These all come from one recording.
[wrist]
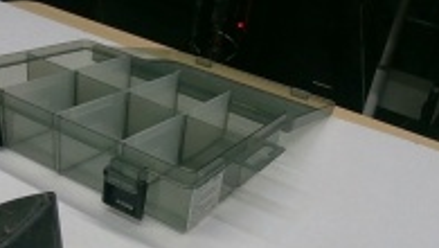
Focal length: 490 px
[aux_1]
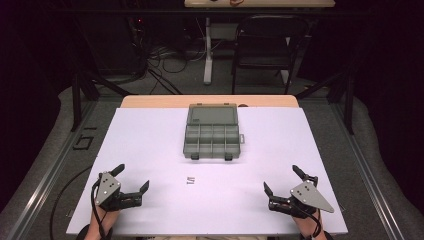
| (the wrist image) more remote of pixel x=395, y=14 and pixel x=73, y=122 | pixel x=395, y=14 |
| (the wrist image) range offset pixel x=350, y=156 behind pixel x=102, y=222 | 12.9cm |
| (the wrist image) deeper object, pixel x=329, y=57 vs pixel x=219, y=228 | pixel x=329, y=57 |
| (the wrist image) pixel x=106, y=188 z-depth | 28.0cm |
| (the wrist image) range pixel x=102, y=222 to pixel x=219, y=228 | 6.8cm |
